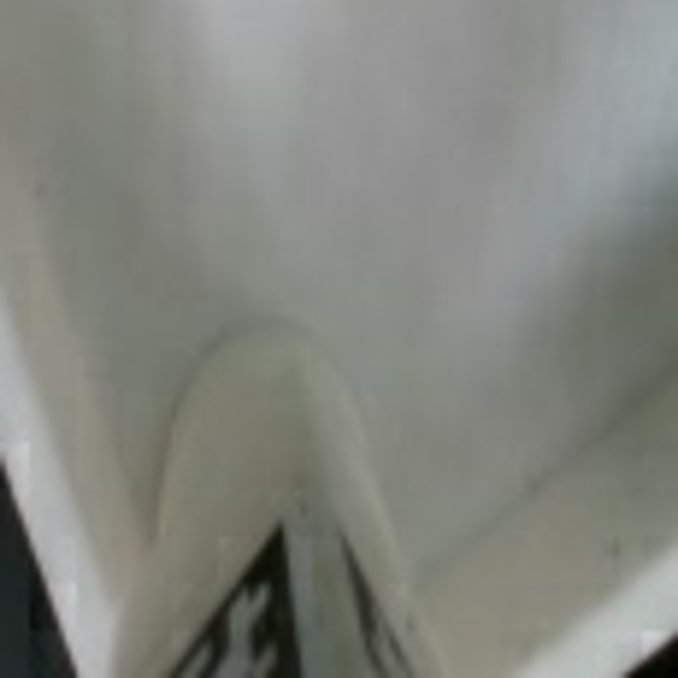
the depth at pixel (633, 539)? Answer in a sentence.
From the viewpoint of this photo, pixel (633, 539) is 134 mm away.

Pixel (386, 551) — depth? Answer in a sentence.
From the look of it, pixel (386, 551) is 118 mm from the camera.

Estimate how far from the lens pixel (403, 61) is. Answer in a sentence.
Along the camera's viewing axis, pixel (403, 61) is 141 mm out.

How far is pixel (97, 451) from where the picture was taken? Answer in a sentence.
The distance from the camera to pixel (97, 451) comes out to 140 mm.

